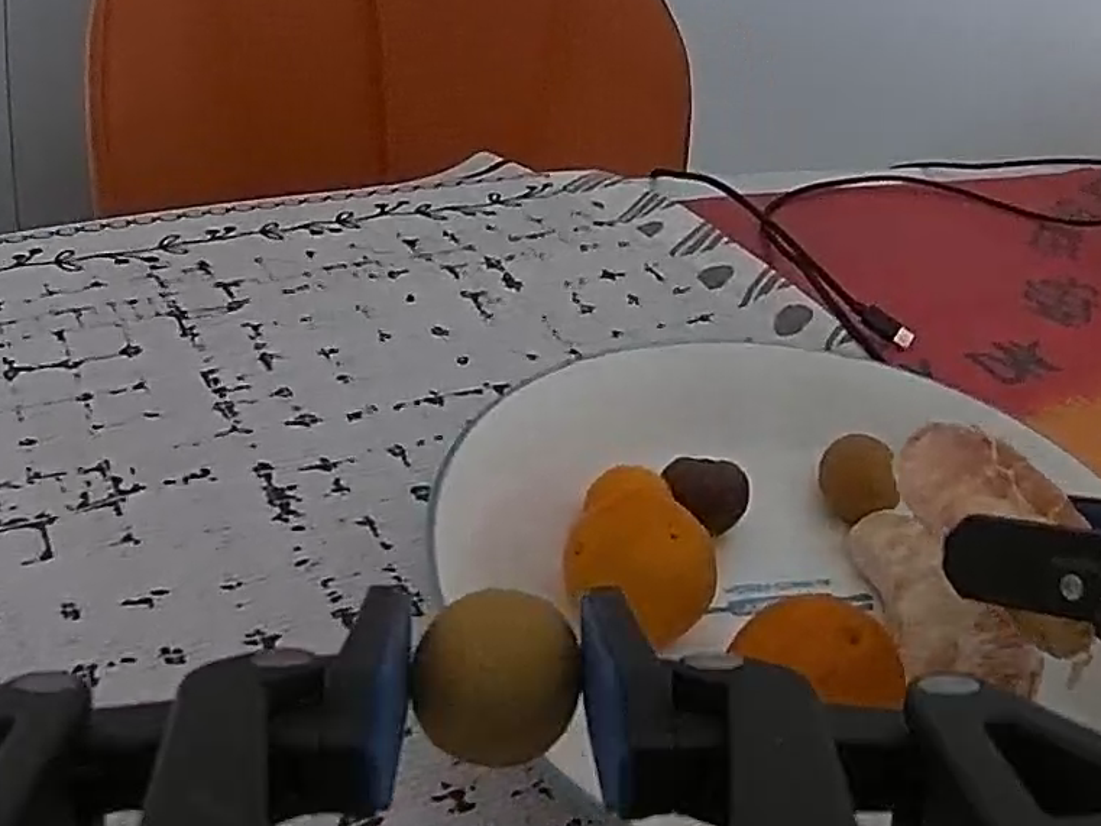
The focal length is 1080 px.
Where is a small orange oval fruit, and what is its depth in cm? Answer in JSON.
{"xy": [637, 543], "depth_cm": 25.5}
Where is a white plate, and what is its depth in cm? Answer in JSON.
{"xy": [757, 405], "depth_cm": 33.4}
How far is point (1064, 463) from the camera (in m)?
0.30
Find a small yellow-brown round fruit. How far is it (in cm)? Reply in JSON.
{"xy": [499, 667], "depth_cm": 12.8}
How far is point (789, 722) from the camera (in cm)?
8.8
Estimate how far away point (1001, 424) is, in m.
0.32
